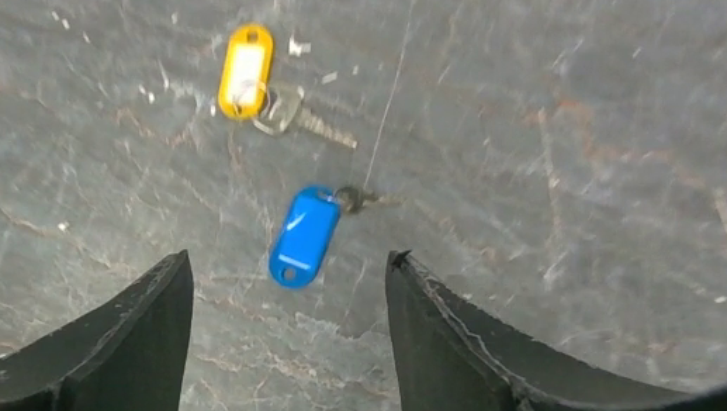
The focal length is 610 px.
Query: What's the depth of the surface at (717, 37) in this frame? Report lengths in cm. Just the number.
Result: 31.7
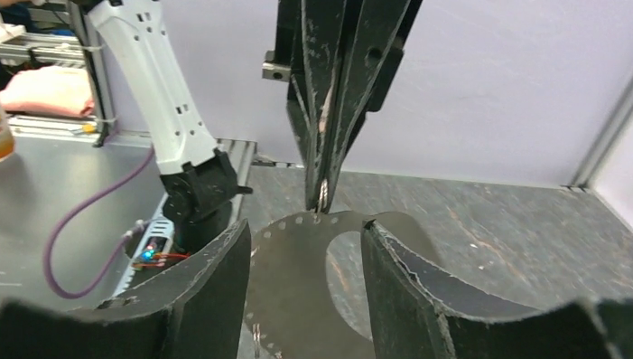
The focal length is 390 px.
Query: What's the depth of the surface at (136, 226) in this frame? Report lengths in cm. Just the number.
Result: 57.6
